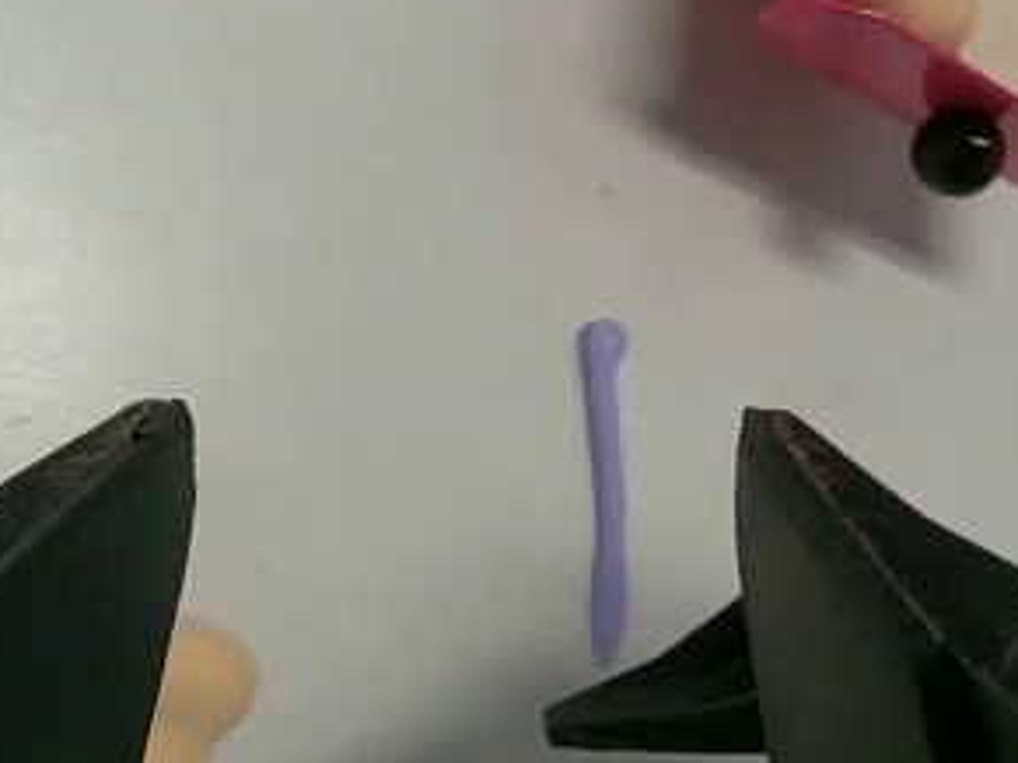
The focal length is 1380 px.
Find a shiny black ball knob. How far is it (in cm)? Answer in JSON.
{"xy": [960, 152], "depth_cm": 44.6}
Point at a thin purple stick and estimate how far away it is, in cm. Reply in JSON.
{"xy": [599, 344], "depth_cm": 43.4}
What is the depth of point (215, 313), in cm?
35.9
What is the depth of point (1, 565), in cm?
9.7
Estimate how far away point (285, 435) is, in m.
0.365
